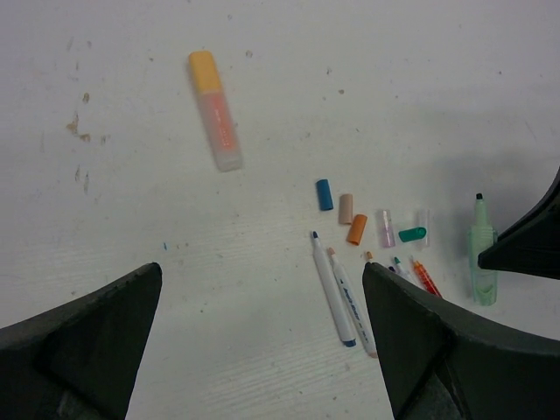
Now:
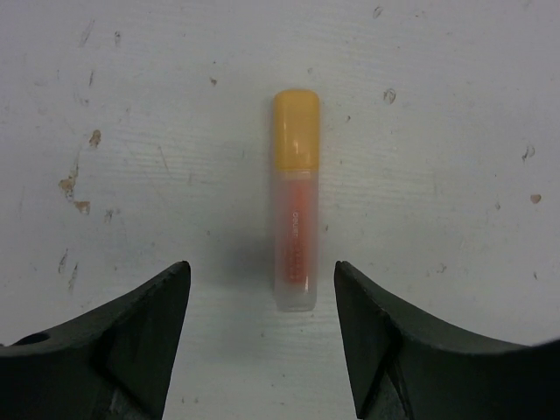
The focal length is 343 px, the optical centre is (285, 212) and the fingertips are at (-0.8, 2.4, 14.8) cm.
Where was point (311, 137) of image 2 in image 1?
[214, 72]
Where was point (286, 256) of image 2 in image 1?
[218, 135]
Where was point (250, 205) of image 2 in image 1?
[190, 119]
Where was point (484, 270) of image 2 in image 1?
[330, 132]
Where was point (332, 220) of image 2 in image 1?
[239, 119]
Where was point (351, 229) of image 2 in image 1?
[250, 122]
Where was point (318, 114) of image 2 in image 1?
[213, 62]
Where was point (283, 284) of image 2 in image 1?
[221, 153]
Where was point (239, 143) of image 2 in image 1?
[174, 88]
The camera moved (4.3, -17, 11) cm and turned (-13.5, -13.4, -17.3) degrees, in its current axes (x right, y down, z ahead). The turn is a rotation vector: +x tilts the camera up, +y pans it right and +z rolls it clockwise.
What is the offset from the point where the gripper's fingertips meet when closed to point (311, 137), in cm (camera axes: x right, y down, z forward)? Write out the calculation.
Same point in image 1: (214, 72)
Lens distortion: small
Corrected for the turn = (214, 72) rotated by (13.5, 13.4, 17.3) degrees = (354, -37)
Parallax in y = -37 - 137 = -174 px
Pixels from centre = -37 - 212 = -249 px
Depth = (focal length * move down - pixels from centre * move ahead) / parallax = (343 * (-17) - (-249) * 11) / (-174) = (-5831 - (-2739)) / (-174) = -3092 / (-174) = 17.8 cm
Right of the camera = (x - centre x) * depth / focal length = (311 - 285) * 17.8 / 343 = 1.3 cm
Down from the camera = (y - centre y) * depth / focal length = (137 - 212) * 17.8 / 343 = -3.9 cm
Offset = (right, down, depth) - fingertips = (1.3, -3.9, 17.8) - (-0.8, 2.4, 14.8) = (2.1, -6.3, 3.0) cm
Is that point where the fingertips would close? no
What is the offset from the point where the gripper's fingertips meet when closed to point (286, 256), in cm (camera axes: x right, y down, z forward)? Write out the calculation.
Same point in image 1: (218, 135)
Lens distortion: small
Corrected for the turn = (218, 135) rotated by (13.5, 13.4, 17.3) degrees = (337, 40)
Parallax in y = 40 - 256 = -216 px
Pixels from centre = 40 - 212 = -172 px
Depth = (focal length * move down - pixels from centre * move ahead) / parallax = (343 * (-17) - (-172) * 11) / (-216) = (-5831 - (-1892)) / (-216) = -3939 / (-216) = 18.2 cm
Right of the camera = (x - centre x) * depth / focal length = (286 - 285) * 18.2 / 343 = 0.1 cm
Down from the camera = (y - centre y) * depth / focal length = (256 - 212) * 18.2 / 343 = 2.3 cm
Offset = (right, down, depth) - fingertips = (0.1, 2.3, 18.2) - (-0.8, 2.4, 14.8) = (0.9, -0.1, 3.4) cm
Is that point where the fingertips would close? no
